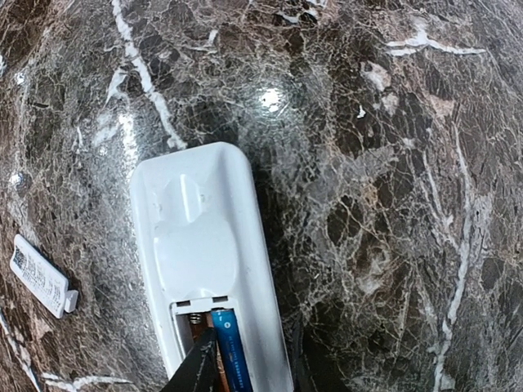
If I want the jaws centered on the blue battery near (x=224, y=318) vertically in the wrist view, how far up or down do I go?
1.2 centimeters up
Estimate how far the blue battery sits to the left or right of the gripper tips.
1.0 centimeters left
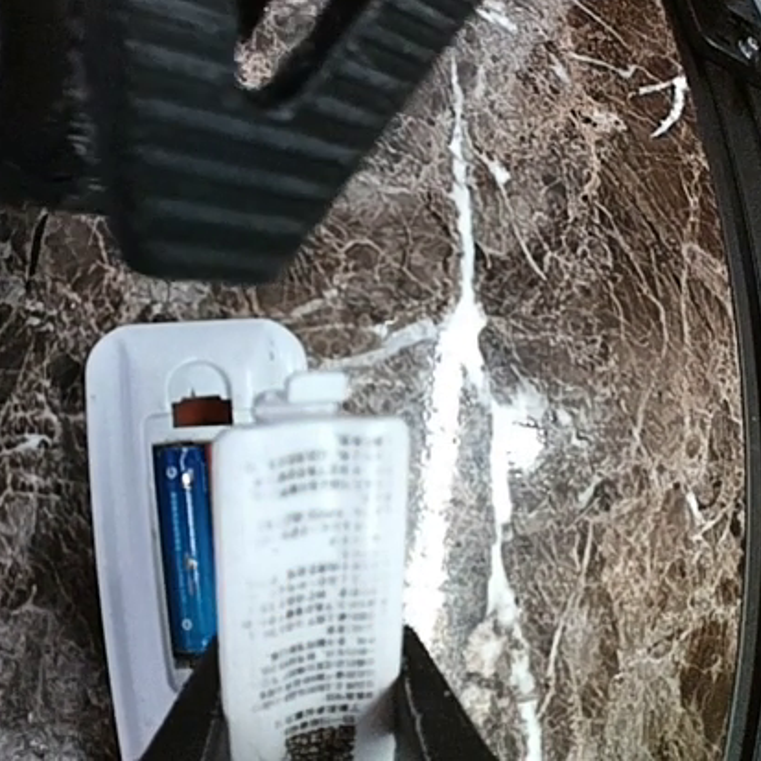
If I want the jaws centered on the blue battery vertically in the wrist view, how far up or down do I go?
1.1 centimeters up
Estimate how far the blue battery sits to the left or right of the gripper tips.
2.6 centimeters left
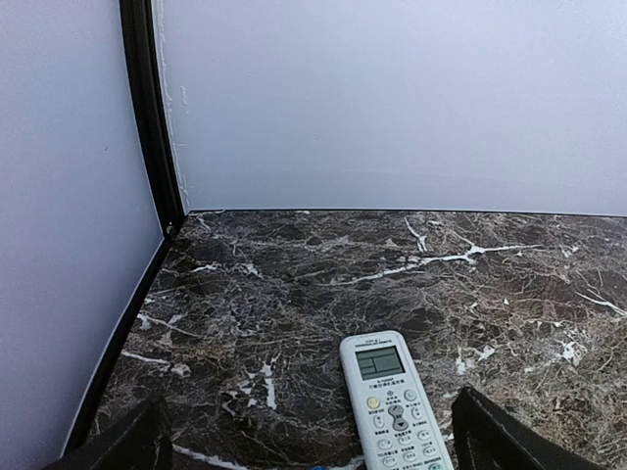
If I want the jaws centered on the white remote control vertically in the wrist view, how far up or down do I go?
9.0 centimeters down
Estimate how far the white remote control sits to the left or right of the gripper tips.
5.3 centimeters right
